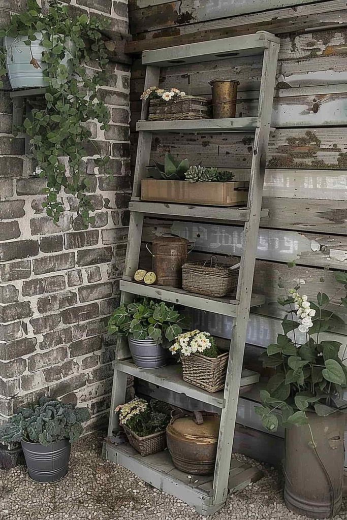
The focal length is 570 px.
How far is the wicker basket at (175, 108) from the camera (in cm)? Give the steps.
Edges: (148, 109), (211, 106)
Physical size ≈ 27.5 cm
Size in the image = √((211 − 148)² + (109 − 106)²) = 63 px
Depth = focal length × physical size / size in the image = 570 × 27.5 / 63 = 248.8 cm
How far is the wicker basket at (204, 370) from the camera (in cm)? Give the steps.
Edges: (182, 372), (226, 372)
Physical size ≈ 18.8 cm
Size in the image = 226 − 182 = 44 px
Depth = focal length × physical size / size in the image = 570 × 18.8 / 44 = 243.5 cm
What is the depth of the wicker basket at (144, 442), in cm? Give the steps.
Edges: (122, 428), (166, 432)
Physical size ≈ 20.2 cm
Size in the image = √((166 − 122)² + (432 − 428)²) = 44 px
Depth = focal length × physical size / size in the image = 570 × 20.2 / 44 = 261.7 cm
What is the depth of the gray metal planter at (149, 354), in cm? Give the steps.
Edges: (130, 352), (166, 352)
Physical size ≈ 16.7 cm
Size in the image = 166 − 130 = 36 px
Depth = focal length × physical size / size in the image = 570 × 16.7 / 36 = 264.4 cm
